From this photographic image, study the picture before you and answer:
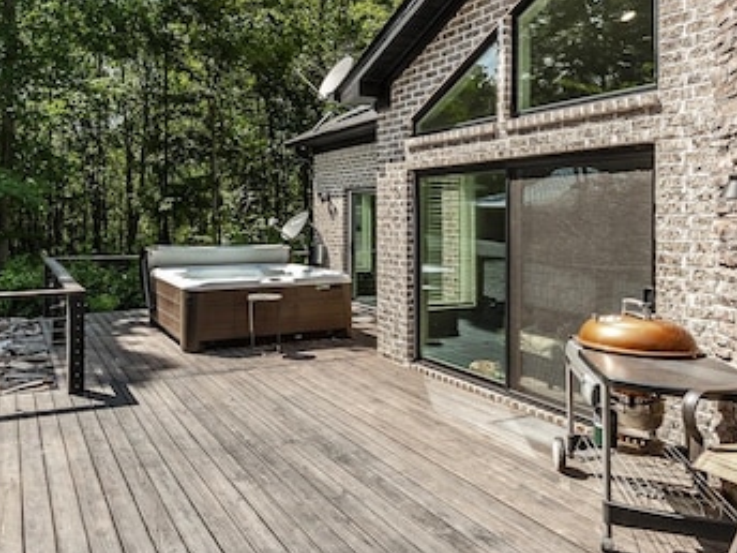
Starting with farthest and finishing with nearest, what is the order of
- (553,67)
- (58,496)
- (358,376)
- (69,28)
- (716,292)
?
(69,28)
(358,376)
(553,67)
(716,292)
(58,496)

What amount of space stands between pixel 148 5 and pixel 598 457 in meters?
11.7

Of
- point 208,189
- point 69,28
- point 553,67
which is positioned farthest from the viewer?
point 208,189

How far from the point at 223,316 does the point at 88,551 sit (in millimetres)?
3947

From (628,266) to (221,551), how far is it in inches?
119

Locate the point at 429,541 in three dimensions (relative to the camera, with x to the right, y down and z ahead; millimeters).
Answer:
(241, 1203, 2996)

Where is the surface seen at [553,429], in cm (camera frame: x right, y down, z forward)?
(120, 102, 454)

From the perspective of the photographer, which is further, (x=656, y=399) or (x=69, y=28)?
(x=69, y=28)

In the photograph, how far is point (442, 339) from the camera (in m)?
5.76

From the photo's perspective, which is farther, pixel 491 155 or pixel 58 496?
pixel 491 155

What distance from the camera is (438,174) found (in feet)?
18.6

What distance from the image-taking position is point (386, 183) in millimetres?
6156

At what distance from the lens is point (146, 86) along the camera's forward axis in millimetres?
13074

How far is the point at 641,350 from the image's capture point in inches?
124

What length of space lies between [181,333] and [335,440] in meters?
2.96

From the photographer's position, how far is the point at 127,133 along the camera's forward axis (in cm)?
1347

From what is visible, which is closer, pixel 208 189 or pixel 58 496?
pixel 58 496

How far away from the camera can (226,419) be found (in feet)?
14.5

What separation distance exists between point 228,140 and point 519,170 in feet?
34.2

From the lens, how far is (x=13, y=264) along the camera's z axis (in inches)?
379

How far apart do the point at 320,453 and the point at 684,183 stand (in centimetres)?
267

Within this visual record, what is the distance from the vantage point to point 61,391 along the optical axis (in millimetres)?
4765

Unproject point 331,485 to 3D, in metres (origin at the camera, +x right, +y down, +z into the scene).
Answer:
(-0.24, 1.15, 3.48)
